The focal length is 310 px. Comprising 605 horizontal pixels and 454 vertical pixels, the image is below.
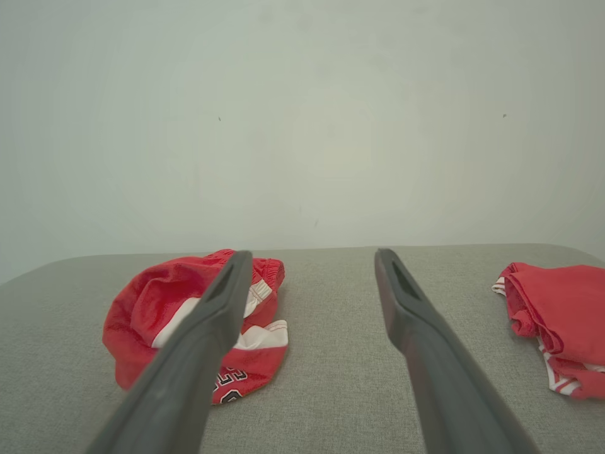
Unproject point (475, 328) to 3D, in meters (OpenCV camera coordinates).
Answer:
(0.178, 0.103, 0.296)

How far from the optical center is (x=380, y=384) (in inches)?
9.81

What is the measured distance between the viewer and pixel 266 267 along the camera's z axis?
36.4 cm

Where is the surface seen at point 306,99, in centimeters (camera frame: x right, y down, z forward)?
(1.0, -25.5, 64.1)

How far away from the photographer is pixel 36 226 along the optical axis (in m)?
0.910

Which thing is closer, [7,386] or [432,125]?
[7,386]

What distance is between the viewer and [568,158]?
0.558 m

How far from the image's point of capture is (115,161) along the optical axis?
787mm

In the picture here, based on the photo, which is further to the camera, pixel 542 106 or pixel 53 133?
pixel 53 133

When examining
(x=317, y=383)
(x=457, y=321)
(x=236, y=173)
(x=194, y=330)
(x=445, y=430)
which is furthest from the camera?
(x=236, y=173)

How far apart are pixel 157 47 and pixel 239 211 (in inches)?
14.70

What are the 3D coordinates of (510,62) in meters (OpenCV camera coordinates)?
(0.372, -0.296, 0.540)

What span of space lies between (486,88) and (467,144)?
0.101 meters

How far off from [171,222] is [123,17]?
440 millimetres

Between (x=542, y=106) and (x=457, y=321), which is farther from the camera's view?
(x=542, y=106)

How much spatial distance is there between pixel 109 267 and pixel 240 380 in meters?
0.447

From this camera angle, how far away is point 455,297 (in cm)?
35.1

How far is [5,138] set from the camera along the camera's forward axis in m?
0.841

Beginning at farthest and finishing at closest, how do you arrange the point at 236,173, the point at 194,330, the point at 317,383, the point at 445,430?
the point at 236,173, the point at 317,383, the point at 194,330, the point at 445,430

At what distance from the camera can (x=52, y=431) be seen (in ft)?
0.838

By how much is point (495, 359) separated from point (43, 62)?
1.038m

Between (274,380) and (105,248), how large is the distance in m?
0.798

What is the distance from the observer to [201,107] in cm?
69.7
